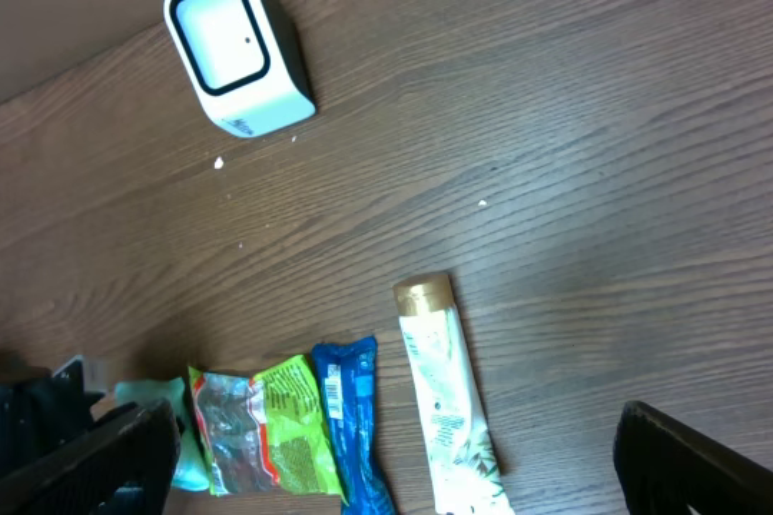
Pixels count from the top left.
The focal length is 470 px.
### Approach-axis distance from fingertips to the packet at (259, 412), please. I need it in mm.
roughly 284 millimeters

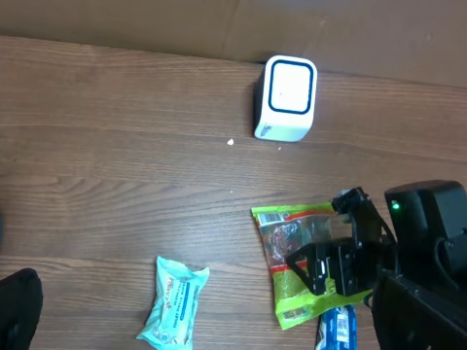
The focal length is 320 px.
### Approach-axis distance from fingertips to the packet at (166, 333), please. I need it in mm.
roughly 213 millimeters

